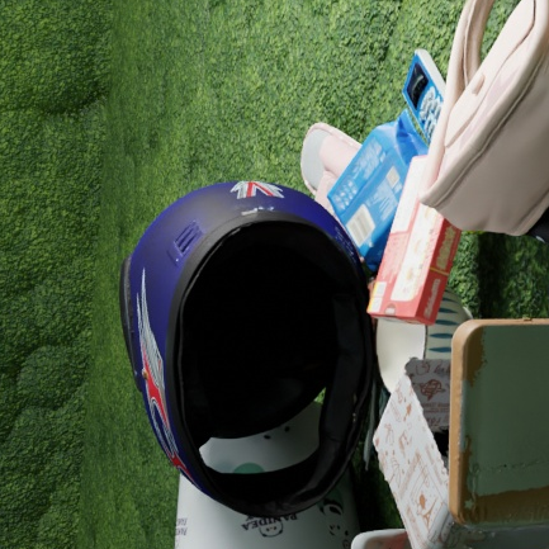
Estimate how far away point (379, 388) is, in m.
1.200
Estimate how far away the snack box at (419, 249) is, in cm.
102.2
